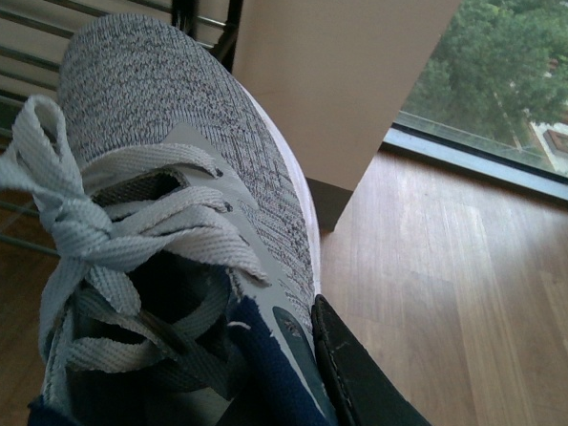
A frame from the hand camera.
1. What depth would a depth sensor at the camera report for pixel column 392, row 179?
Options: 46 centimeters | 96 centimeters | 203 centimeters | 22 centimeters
96 centimeters
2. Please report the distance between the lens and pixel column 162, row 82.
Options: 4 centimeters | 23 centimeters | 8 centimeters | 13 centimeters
13 centimeters
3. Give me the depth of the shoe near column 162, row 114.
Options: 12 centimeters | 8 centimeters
12 centimeters
